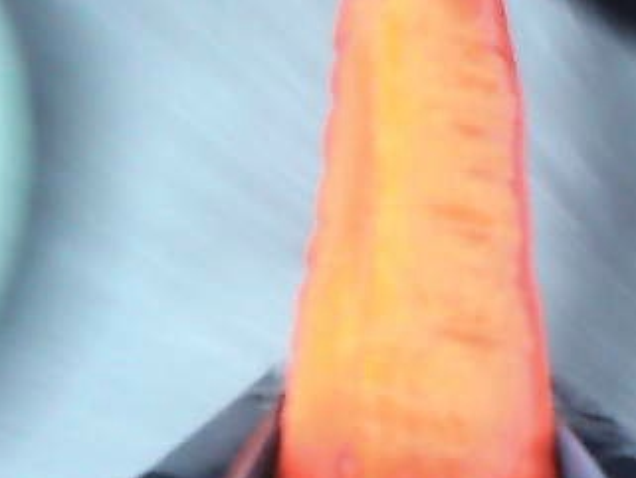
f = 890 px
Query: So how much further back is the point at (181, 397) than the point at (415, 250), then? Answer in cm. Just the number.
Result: 11.2
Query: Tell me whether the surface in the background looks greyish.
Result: Yes, the background surface looks grey.
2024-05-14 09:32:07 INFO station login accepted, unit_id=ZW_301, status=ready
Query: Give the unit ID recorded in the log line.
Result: ZW_301
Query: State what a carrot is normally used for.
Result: Eating, either raw or cooked.
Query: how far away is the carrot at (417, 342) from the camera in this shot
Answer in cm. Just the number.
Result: 9.8
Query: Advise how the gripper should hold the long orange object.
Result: Grip it gently but firmly by its sides.
